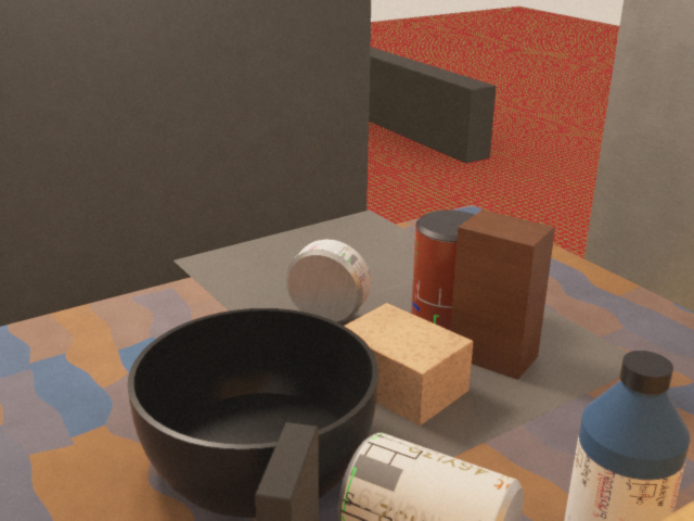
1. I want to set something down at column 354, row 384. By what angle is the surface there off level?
77°
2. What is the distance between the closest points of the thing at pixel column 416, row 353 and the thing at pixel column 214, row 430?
23 mm
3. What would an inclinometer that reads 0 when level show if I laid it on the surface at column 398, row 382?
90°
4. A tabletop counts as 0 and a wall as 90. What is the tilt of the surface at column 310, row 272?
90°
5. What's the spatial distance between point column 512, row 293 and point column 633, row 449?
251 mm
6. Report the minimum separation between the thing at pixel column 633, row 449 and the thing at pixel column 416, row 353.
153 mm
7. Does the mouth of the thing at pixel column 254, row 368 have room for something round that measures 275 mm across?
Nope
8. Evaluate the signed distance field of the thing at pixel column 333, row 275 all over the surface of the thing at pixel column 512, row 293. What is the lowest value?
96 mm
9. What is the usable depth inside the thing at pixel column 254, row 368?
75 mm
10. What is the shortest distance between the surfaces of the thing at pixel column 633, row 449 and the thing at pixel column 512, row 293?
179 mm
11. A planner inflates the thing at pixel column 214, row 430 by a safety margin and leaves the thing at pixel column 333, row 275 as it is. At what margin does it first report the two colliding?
113 mm
